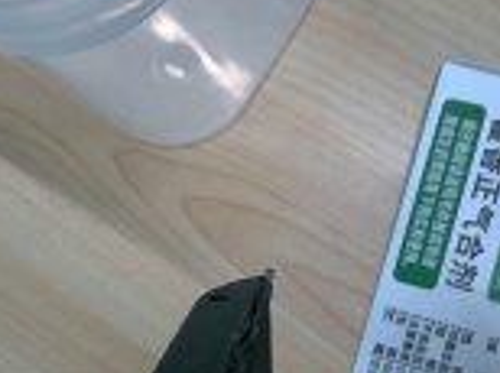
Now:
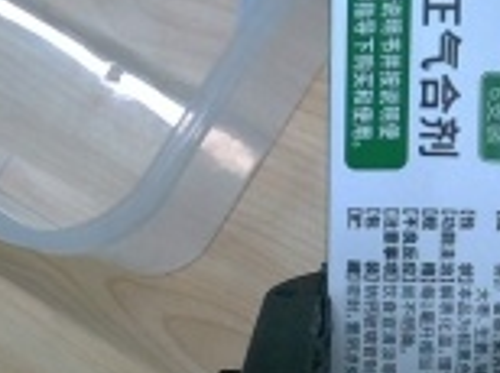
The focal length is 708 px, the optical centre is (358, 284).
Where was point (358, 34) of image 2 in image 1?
moved
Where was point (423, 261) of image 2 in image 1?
moved
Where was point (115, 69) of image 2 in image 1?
out of view
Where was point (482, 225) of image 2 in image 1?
moved
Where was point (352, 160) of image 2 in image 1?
moved
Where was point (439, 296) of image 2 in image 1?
moved
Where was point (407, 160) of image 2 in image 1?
moved
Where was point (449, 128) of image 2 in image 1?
moved
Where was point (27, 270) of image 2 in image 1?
[15, 139]
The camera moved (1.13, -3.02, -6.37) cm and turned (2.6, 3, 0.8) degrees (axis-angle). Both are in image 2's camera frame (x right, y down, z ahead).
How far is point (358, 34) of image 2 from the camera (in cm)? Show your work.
Match in image 1: it moved, so can't triangulate
Depth by eye ≈ 9.5 cm
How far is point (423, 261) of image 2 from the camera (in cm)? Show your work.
Match in image 1: it moved, so can't triangulate
Depth by eye ≈ 9.6 cm
